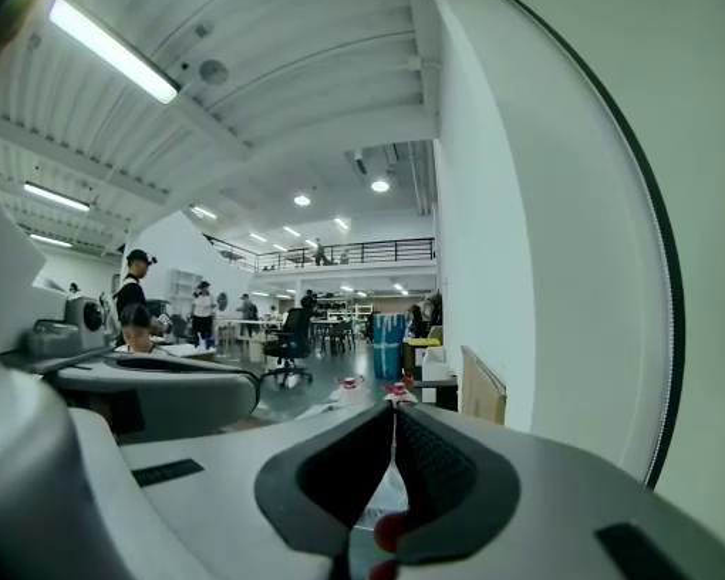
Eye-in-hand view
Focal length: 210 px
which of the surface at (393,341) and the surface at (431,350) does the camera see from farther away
the surface at (393,341)
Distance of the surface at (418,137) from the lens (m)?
1.61 m
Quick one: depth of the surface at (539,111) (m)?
0.20 m
